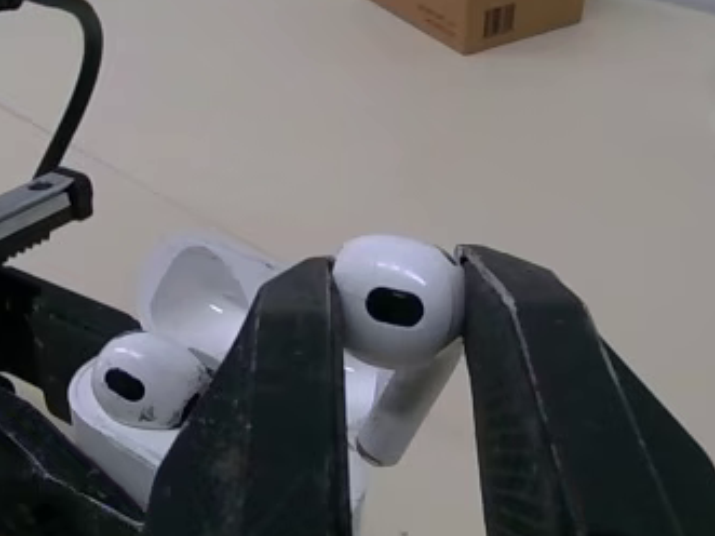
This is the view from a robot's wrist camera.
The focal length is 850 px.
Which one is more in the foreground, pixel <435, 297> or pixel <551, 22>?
Pixel <435, 297>.

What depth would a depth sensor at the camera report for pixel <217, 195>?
16.8 inches.

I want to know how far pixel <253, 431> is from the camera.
2.6 inches.

